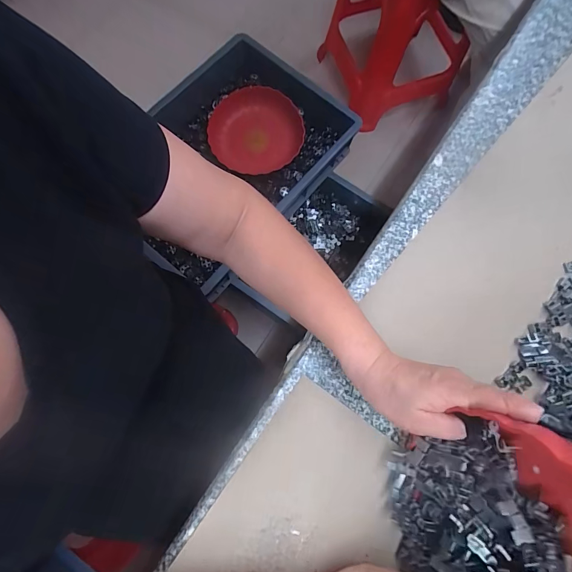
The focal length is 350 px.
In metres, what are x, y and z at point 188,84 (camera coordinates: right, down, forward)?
(-0.291, -0.600, 1.056)

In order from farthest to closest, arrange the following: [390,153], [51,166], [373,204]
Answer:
[390,153]
[373,204]
[51,166]

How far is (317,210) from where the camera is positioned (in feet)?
3.45

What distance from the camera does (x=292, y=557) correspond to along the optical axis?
334 mm

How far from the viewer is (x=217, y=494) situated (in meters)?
0.35

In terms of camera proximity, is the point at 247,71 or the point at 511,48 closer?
the point at 511,48

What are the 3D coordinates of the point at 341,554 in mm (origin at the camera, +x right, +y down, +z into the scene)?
(53, 255, 336)

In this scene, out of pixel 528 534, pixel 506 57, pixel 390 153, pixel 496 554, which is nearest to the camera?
pixel 528 534

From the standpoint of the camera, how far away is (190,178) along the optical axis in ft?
0.97

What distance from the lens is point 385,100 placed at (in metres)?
1.37

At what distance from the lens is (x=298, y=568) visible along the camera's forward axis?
332 mm

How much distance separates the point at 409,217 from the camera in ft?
1.38

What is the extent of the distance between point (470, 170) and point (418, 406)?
12.59 inches

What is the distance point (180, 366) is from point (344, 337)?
274 mm

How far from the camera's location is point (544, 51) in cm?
48.4

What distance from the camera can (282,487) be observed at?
13.92 inches

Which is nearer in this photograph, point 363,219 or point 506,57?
point 506,57

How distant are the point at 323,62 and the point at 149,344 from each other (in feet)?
5.12

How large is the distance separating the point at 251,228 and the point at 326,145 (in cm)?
74.6

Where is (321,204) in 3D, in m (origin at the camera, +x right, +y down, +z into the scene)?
(0.111, -0.256, 1.112)

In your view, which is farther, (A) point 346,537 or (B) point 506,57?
(B) point 506,57

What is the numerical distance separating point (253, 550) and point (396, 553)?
0.14 metres

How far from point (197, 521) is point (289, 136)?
932 mm
